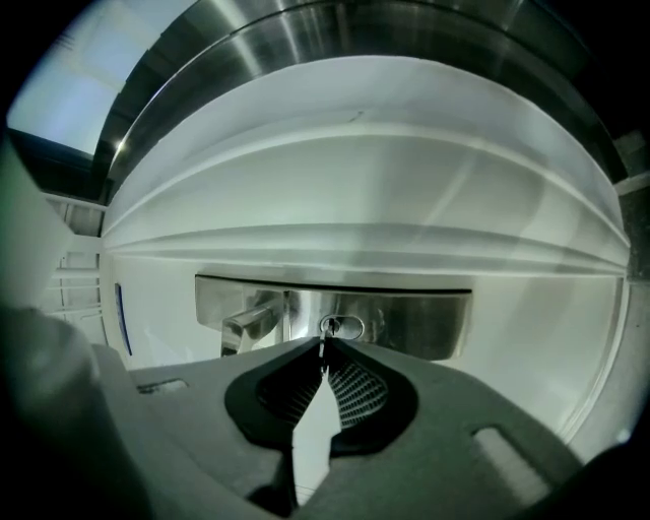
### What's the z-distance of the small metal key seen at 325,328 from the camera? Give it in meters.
approx. 0.13 meters

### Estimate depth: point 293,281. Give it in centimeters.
approx. 14 centimeters

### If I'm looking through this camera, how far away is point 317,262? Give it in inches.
approx. 5 inches

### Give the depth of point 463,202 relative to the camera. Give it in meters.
approx. 0.08 meters

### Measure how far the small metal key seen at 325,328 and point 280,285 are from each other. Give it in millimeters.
approx. 56 millimeters

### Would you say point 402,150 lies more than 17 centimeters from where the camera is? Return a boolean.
false

